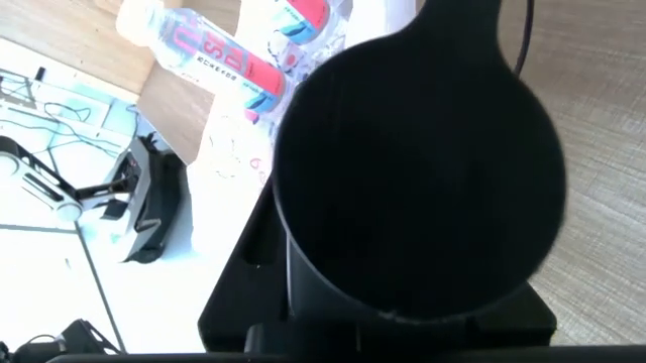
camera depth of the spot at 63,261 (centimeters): 225
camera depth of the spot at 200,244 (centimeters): 36
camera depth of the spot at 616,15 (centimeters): 21
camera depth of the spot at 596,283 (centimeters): 19
